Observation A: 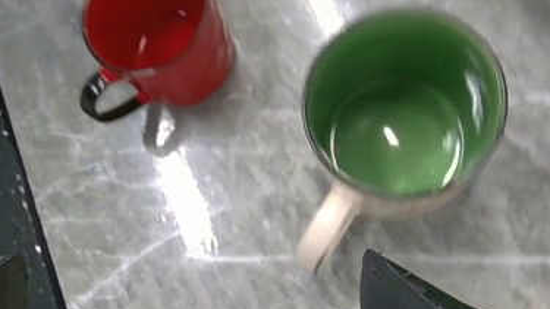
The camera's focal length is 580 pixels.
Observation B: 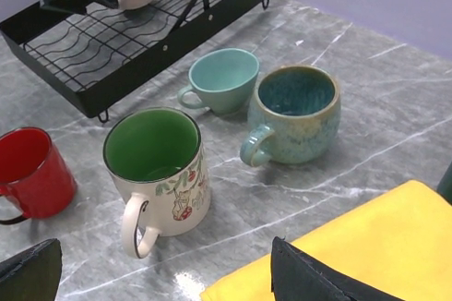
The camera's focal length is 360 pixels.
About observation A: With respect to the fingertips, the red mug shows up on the left side of the frame.
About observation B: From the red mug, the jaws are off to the right as seen in the photo.
